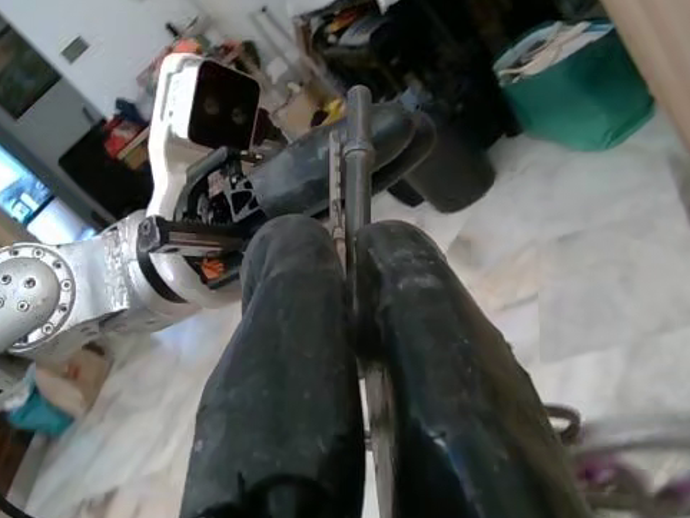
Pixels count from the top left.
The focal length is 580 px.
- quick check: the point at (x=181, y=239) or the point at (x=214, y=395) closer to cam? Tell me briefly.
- It's the point at (x=214, y=395).
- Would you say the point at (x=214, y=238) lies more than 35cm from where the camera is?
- no
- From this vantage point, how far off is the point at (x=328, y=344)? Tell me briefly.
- I'd estimate 6.3cm.
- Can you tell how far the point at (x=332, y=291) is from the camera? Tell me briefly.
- It's 7.1cm away.
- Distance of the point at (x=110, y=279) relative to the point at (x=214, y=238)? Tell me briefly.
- About 7.4cm apart.
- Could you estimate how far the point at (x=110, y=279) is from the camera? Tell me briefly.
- 28.3cm.
